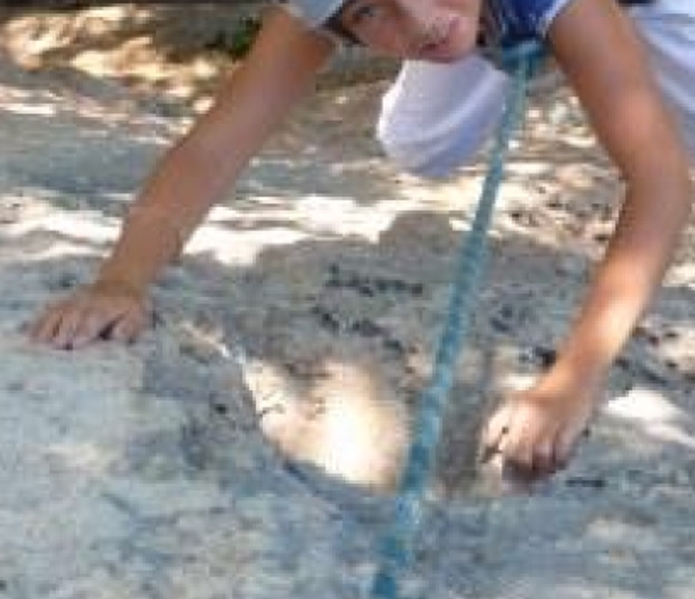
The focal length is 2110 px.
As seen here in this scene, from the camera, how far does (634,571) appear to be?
2.04m

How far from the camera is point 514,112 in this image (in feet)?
8.53

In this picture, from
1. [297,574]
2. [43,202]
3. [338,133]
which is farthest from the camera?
[338,133]

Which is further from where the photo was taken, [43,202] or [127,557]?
[43,202]

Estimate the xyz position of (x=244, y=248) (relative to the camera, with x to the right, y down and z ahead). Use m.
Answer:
(-0.14, -0.07, 2.88)

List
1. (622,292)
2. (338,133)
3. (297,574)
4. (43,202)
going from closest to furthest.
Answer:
(297,574), (622,292), (43,202), (338,133)

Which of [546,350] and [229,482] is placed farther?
[546,350]

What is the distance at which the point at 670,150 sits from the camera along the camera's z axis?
2384mm

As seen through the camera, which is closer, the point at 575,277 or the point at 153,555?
the point at 153,555

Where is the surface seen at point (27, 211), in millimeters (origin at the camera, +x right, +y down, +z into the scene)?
(-456, -126, 3010)

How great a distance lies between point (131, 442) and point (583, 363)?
484mm

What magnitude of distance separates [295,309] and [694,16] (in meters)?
0.72

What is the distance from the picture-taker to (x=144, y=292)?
2.45m

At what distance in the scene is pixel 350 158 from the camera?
4.60 metres

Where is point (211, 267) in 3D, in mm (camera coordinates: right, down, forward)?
(-179, -42, 2776)

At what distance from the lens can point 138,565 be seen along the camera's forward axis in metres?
1.96

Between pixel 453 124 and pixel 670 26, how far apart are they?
1.18 ft

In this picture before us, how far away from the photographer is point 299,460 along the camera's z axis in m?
2.35

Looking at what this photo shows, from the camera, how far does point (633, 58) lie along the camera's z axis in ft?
7.96

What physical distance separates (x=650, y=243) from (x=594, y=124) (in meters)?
0.17

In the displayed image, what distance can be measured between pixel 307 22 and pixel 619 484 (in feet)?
2.01

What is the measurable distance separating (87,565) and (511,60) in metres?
0.91

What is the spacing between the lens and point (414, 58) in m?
2.42
